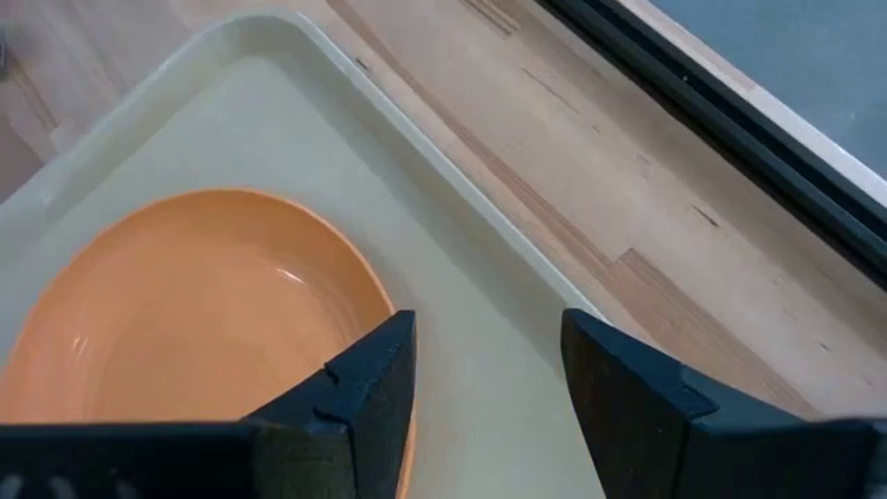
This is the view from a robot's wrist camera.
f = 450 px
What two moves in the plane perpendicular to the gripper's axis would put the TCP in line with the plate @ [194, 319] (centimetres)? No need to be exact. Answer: 17 centimetres to the left, 8 centimetres down
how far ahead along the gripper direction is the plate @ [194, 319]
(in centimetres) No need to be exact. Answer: 14 centimetres
